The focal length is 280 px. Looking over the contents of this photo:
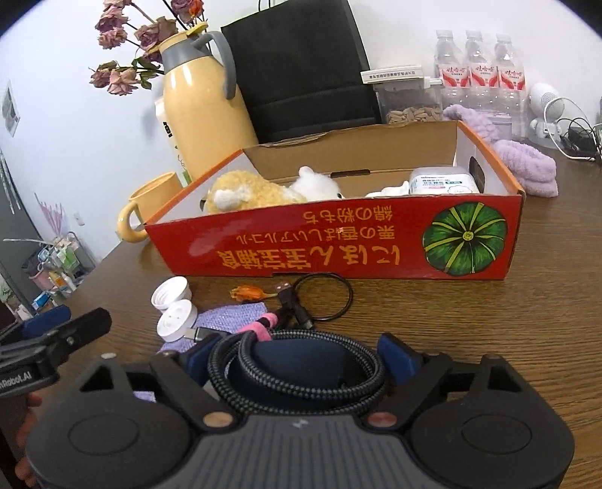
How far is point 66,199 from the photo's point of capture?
1.13 m

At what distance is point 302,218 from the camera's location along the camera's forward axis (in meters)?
0.18

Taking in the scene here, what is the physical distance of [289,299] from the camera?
207 mm

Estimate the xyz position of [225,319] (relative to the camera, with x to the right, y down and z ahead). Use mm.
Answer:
(-53, 34, 191)

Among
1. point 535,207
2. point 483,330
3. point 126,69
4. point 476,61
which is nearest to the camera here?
point 483,330

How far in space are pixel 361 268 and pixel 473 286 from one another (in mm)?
85

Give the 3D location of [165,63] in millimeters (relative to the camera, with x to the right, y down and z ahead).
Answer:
(-227, -348, 330)

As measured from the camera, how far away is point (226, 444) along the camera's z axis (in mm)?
46

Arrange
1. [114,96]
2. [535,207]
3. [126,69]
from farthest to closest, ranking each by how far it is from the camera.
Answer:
[114,96], [126,69], [535,207]

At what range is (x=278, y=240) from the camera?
0.677ft

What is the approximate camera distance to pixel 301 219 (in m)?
0.19

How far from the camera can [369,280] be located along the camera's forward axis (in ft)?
0.68

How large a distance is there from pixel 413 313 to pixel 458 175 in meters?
0.14

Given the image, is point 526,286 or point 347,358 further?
point 526,286

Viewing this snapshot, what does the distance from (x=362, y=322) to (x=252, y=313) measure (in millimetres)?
74

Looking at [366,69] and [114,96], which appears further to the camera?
[114,96]

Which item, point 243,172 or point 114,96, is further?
point 114,96

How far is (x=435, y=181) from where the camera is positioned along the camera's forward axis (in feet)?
0.69

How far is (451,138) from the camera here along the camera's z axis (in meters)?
0.29

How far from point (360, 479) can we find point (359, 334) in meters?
0.14

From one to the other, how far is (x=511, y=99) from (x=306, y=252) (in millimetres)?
512

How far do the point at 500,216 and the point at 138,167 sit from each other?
1034 mm

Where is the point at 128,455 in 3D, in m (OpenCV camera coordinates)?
(-0.034, 0.036, 0.038)
